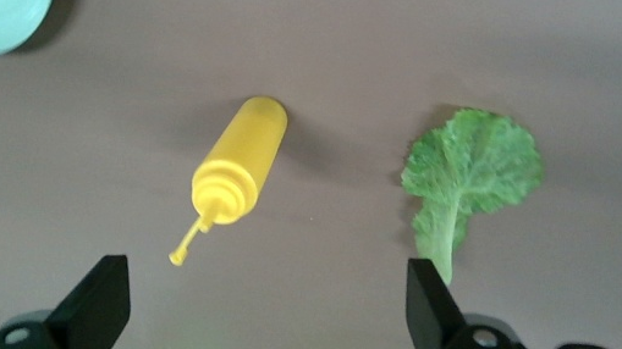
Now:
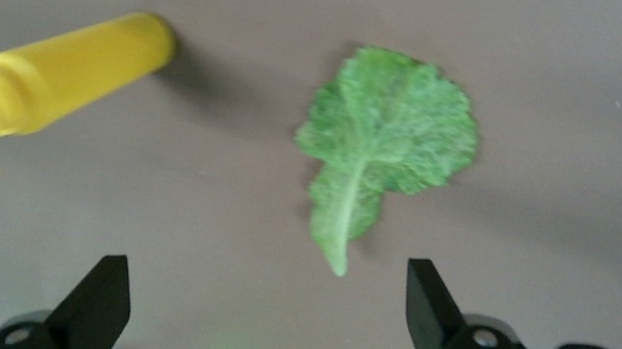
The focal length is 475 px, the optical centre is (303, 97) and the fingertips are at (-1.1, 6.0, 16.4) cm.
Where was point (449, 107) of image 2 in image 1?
[520, 146]
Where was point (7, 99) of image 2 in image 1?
[231, 193]
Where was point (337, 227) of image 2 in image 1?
[443, 247]
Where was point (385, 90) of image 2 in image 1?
[470, 138]
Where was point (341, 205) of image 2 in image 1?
[445, 229]
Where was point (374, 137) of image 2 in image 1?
[467, 174]
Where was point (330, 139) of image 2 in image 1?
[427, 179]
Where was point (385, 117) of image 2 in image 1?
[473, 158]
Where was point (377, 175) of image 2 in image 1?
[466, 202]
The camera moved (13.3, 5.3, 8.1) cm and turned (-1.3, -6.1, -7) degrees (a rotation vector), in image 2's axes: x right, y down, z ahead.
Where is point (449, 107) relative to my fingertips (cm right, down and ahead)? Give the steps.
Match in image 1: (520, 146)
Lens distortion: small
With the camera's turn undone = (520, 146) rotated by (1.3, 6.1, 7) degrees = (576, 168)
Shift in x = 576 - 449 = 127 px
Pixels from centre = 576 - 303 = 273 px
Depth = (focal length × move right - pixels from centre × move ahead) / shift = (475 × 13.3 - 273 × 8.1) / 127 = (6317.5 - 2211.3) / 127 = 4106.2 / 127 = 32.3 cm
Right of the camera = (x - centre x) × depth / focal length = (449 - 303) × 32.3 / 475 = 9.9 cm
Down from the camera = (y - centre y) × depth / focal length = (107 - 97) × 32.3 / 475 = 0.7 cm
Offset = (right, down, depth) - fingertips = (9.9, 0.7, 32.3) - (-1.1, 6.0, 16.4) = (11.0, -5.3, 15.9) cm
Would the fingertips close on that exact spot? no
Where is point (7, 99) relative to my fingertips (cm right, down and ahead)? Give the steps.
Match in image 1: (231, 193)
Lens distortion: small
With the camera's turn undone = (231, 193) rotated by (1.3, 6.1, 7) degrees = (272, 175)
Shift in x = 272 - 7 = 265 px
Pixels from centre = 272 - 303 = -31 px
Depth = (focal length × move right - pixels from centre × move ahead) / shift = (475 × 13.3 - (-31) × 8.1) / 265 = (6317.5 - (-251.1)) / 265 = 6568.6 / 265 = 24.8 cm
Right of the camera = (x - centre x) × depth / focal length = (7 - 303) × 24.8 / 475 = -15.5 cm
Down from the camera = (y - centre y) × depth / focal length = (99 - 97) × 24.8 / 475 = 0.1 cm
Offset = (right, down, depth) - fingertips = (-15.5, 0.1, 24.8) - (-1.1, 6.0, 16.4) = (-14.4, -5.9, 8.4) cm
Would the fingertips close on that exact spot? no
